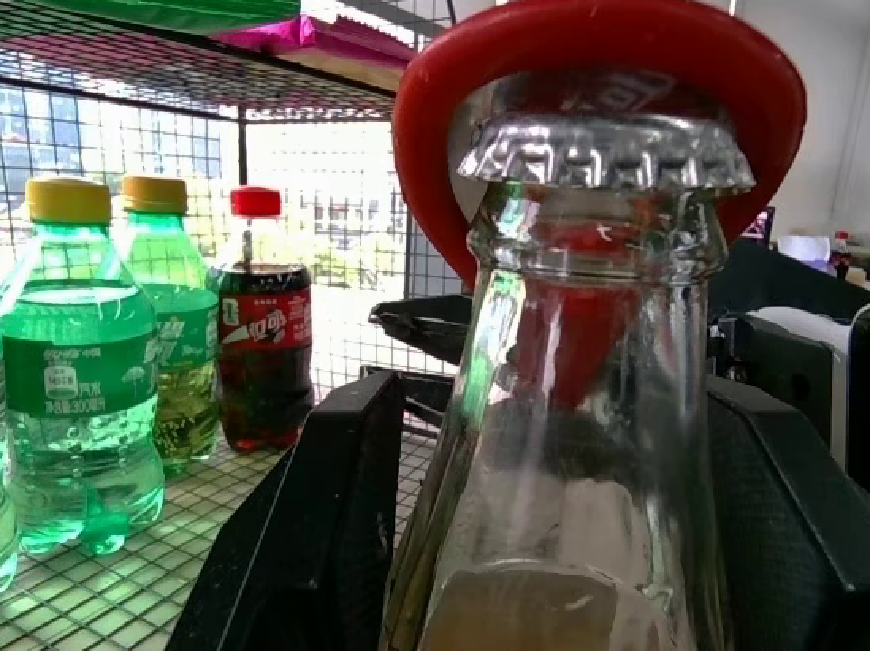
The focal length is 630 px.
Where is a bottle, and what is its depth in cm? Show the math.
Position in the image: (72, 311)
Edge pixels: (58, 178), (98, 553)
Size in the image = sqrt((98 - 58)**2 + (553 - 178)**2) = 377 px
Actual size ~ 15.8 cm
Distance from the camera = focal length * actual size / size in the image = 630 * 15.8 / 377 = 26.4 cm
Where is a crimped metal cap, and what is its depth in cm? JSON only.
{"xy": [539, 152], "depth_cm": 6.7}
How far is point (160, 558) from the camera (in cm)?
27.3
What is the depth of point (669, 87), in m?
0.067
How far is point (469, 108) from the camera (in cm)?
7.3
